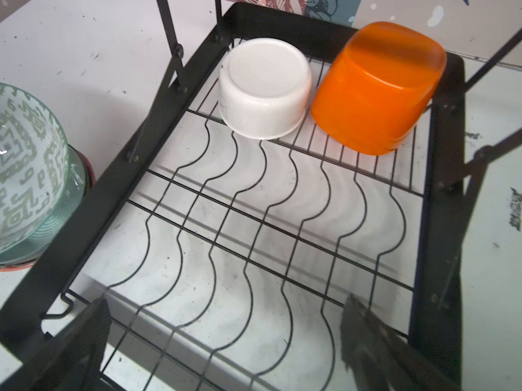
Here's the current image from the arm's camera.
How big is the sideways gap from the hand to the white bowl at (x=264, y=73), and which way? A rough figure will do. Right by 5 cm.
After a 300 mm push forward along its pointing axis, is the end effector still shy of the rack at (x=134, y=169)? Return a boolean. False
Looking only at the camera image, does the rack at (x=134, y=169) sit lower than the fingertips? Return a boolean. False.
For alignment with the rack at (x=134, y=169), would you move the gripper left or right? Left.
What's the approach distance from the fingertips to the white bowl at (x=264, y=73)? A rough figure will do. 22 cm.
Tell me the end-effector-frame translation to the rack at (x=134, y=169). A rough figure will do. Left by 9 cm, down by 3 cm and forward by 16 cm.
